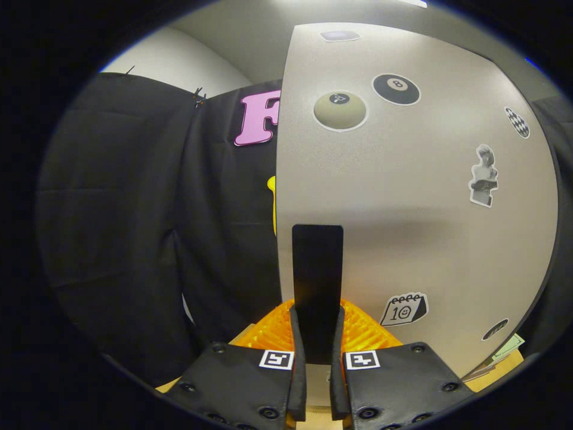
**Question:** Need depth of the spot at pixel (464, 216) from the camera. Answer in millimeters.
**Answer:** 110mm

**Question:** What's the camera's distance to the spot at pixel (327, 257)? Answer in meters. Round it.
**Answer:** 0.11m

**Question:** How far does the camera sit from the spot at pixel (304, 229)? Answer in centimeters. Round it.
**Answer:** 11cm

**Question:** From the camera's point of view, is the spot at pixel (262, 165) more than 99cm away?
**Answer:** No

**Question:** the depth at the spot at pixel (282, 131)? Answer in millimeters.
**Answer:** 150mm

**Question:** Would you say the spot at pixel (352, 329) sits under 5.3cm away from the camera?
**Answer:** No

